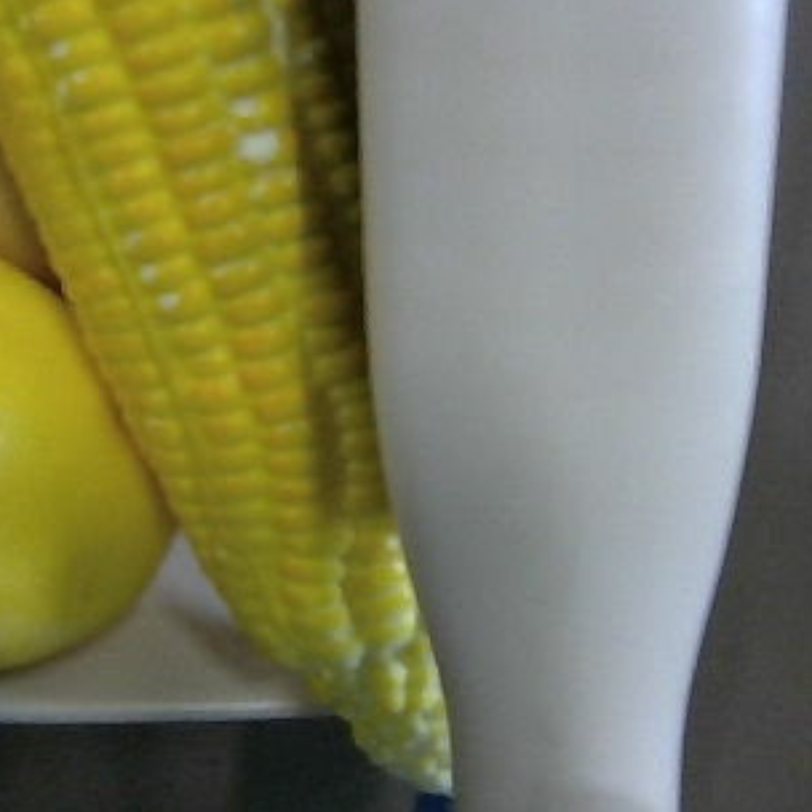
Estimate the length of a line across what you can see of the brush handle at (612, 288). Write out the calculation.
Physical size ~ 3.7 cm
Edges: (369, 288), (762, 288)
Apparent size = 762 - 369 = 393 px
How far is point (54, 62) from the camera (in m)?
0.14
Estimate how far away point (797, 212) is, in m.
0.20
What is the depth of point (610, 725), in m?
0.12
